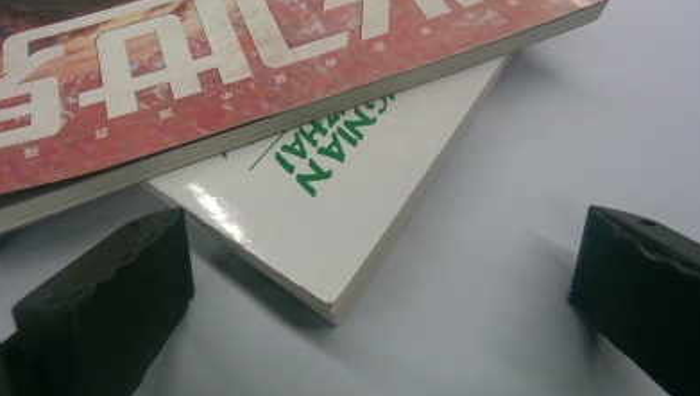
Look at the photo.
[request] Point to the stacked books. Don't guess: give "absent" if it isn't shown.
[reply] [342, 189]
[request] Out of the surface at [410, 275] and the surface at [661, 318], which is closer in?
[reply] surface at [661, 318]
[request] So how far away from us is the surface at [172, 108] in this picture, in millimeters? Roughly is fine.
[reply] 89
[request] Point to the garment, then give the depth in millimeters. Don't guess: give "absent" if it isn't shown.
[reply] absent
